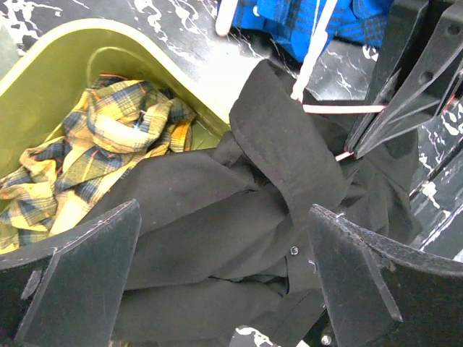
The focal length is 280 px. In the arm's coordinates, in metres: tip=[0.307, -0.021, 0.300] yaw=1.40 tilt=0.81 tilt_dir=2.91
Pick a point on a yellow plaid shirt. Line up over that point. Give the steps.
Yellow plaid shirt: at (124, 122)
Spot straight below the gripper: (214, 176)
Error right in the image ≈ -0.105 m
Error up in the image ≈ 0.068 m
Image right, in the arm's axes = (cos(yaw), sin(yaw)) = (cos(1.40), sin(1.40)) = (0.170, 0.985)
Image up, in the arm's axes = (-sin(yaw), cos(yaw)) = (-0.985, 0.170)
Move = error right × image right + error up × image up = -0.105 × (0.170, 0.985) + 0.068 × (-0.985, 0.170) = (-0.085, -0.092) m
Target = tip + move = (0.307, -0.021) + (-0.085, -0.092) = (0.222, -0.113) m
Distance to move = √((-0.085)² + (-0.092)²) = 0.125 m
Lined up already (within 0.02 m)? 0.125 ≥ 0.02, so no
